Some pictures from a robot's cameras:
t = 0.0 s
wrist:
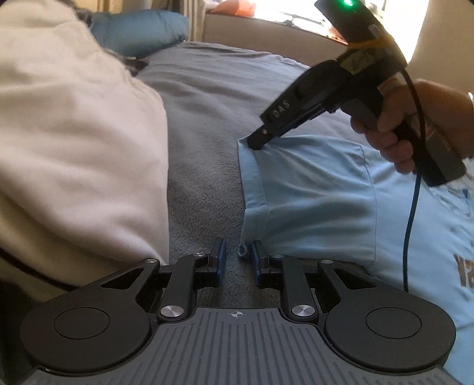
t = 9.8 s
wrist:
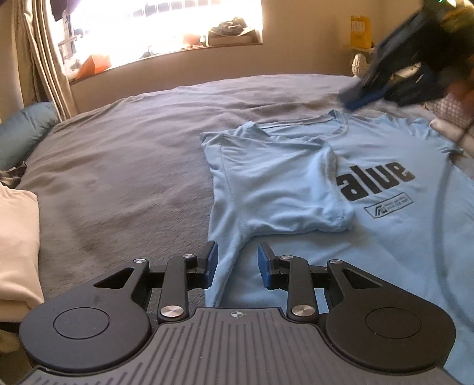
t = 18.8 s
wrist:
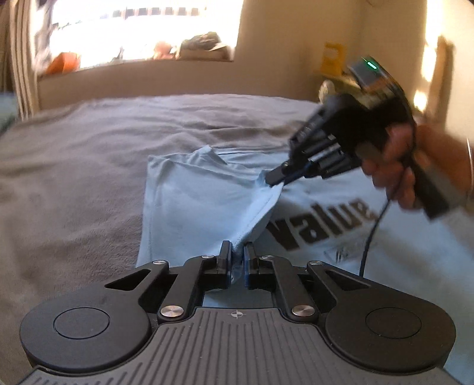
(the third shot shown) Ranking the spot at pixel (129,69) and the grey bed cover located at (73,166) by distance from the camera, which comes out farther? The spot at pixel (129,69).
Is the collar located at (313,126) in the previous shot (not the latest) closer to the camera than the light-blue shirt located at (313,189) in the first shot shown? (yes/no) No.
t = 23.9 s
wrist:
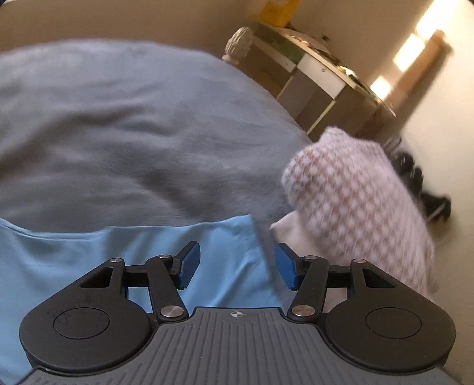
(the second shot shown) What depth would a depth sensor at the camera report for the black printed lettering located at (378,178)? 25.8 centimetres.
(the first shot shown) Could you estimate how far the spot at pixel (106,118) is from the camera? 12.6 centimetres.
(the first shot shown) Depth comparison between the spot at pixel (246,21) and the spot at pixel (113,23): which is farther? The spot at pixel (246,21).
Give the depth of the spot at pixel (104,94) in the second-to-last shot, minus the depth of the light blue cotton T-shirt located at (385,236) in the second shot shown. 96.4 centimetres.
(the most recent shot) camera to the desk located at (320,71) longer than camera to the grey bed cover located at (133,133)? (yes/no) Yes.
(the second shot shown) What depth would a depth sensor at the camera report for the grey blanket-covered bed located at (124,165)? 32.9 centimetres.
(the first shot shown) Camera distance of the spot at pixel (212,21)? 116.7 centimetres.
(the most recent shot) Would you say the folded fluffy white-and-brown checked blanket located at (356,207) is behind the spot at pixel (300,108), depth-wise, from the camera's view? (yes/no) No.
